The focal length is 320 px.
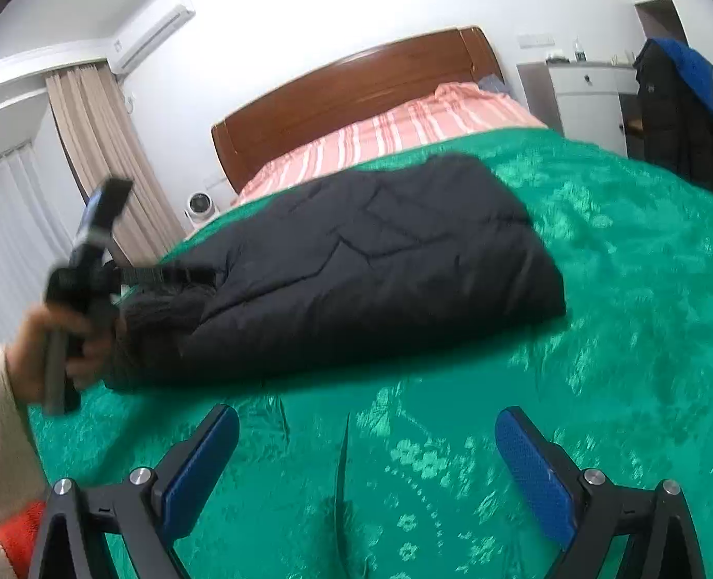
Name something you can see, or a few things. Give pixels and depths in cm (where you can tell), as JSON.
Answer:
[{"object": "bedspread", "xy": [621, 324], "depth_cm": 13.7}, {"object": "jacket", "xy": [352, 268]}]

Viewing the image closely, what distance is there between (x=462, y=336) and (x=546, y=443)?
10.2 cm

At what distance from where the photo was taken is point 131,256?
2011 mm

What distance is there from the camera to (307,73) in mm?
1622

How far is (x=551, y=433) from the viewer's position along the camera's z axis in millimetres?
109

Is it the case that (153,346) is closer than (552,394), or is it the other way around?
(552,394)

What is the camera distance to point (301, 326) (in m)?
0.188

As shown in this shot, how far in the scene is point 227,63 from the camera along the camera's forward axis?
5.435ft

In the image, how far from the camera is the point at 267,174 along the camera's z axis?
1.789 metres

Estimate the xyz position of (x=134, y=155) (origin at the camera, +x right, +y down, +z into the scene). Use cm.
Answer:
(-183.3, -115.2, 199.5)

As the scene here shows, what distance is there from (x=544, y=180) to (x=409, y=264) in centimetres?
31.1

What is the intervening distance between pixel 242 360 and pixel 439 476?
0.491 feet

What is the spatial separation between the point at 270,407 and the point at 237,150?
2.168 m

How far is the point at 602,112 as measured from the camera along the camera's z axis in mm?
1051

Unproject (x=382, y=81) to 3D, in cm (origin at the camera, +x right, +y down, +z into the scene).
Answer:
(13.5, -120.3, 154.4)

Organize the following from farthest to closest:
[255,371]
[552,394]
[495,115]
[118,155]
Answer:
[118,155]
[495,115]
[255,371]
[552,394]

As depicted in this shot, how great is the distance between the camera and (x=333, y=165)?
53.33 inches

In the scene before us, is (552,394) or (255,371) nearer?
(552,394)
